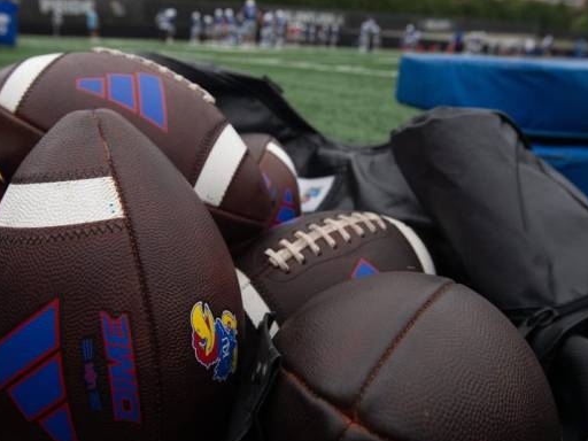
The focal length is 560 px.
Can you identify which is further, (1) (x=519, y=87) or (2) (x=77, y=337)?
(1) (x=519, y=87)

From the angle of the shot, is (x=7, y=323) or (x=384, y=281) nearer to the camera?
(x=7, y=323)

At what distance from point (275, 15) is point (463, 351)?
17655mm

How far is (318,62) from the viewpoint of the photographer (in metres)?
9.02

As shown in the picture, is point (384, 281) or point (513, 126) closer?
point (384, 281)

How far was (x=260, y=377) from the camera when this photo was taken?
2.02 feet

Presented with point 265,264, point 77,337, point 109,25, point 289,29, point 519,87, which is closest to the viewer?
point 77,337

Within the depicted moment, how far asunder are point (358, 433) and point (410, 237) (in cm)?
59

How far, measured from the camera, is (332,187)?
163 centimetres

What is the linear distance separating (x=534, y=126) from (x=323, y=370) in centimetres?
165

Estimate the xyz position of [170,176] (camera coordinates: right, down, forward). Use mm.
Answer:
(-154, -55, 694)

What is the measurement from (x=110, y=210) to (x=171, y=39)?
14.8 m

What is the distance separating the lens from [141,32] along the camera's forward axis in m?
14.2

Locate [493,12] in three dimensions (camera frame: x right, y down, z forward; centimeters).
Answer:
(910, -955, 2626)

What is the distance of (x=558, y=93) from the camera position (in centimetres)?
187

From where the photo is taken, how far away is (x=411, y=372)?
0.58m

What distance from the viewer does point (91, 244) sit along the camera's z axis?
58 cm

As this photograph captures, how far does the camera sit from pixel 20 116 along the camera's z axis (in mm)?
867

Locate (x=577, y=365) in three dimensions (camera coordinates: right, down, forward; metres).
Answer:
(0.38, 0.20, 0.79)

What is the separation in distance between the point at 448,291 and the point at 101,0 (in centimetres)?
1513

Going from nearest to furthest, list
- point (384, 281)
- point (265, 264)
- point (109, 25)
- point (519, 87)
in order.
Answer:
point (384, 281) → point (265, 264) → point (519, 87) → point (109, 25)

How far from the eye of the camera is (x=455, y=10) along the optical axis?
24860mm

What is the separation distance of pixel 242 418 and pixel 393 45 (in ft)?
64.7
